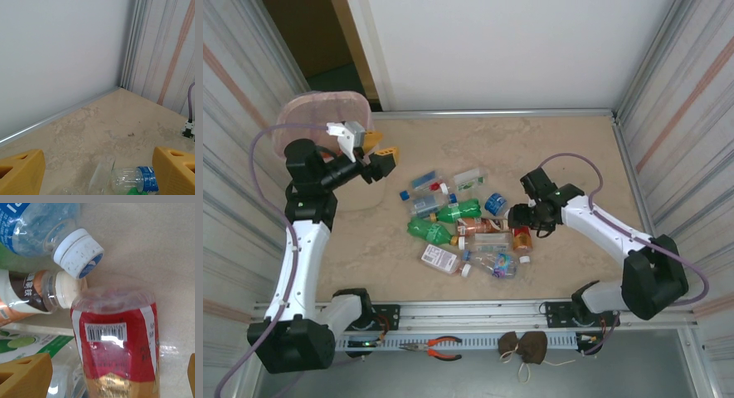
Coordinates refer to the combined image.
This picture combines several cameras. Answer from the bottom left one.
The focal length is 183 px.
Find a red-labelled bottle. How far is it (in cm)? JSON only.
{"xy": [119, 357], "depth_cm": 10.9}
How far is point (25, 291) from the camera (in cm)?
13.9
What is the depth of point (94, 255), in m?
0.119
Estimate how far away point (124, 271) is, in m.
0.159
